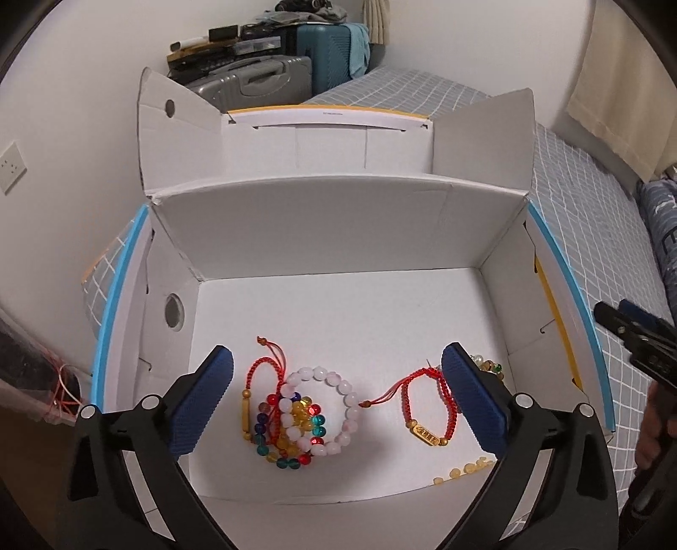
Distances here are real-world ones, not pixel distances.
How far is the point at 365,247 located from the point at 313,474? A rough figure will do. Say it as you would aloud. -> Two hundred seven millimetres
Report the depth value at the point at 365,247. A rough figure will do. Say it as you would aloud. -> Two hundred forty millimetres
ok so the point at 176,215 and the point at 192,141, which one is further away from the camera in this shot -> The point at 192,141
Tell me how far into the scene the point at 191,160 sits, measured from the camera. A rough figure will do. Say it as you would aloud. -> Two hundred thirty-one millimetres
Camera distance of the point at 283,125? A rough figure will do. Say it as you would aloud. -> Three hundred forty-two millimetres
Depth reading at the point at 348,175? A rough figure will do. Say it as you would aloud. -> One hundred seventy-two millimetres
